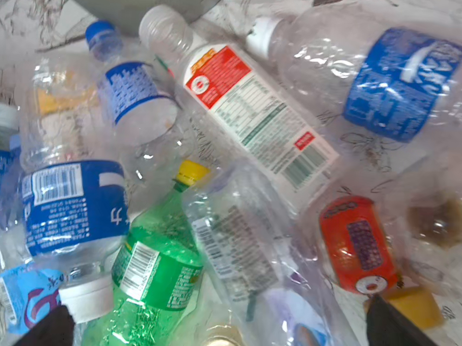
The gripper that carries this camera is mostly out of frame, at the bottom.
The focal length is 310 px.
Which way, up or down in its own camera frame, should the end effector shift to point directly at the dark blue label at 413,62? Head up to aim at the dark blue label at 413,62.
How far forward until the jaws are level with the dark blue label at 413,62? I'd say 12.2 cm.
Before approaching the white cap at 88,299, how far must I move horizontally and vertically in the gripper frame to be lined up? Aligning the claw with the white cap at 88,299 in the tool frame takes 8.1 cm left and 7.3 cm down.
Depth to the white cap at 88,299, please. Looks like 18.8 cm.
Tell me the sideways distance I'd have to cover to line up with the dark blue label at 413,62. 11.2 cm right to line up with the dark blue label at 413,62.
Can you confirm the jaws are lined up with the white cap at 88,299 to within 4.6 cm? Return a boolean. false
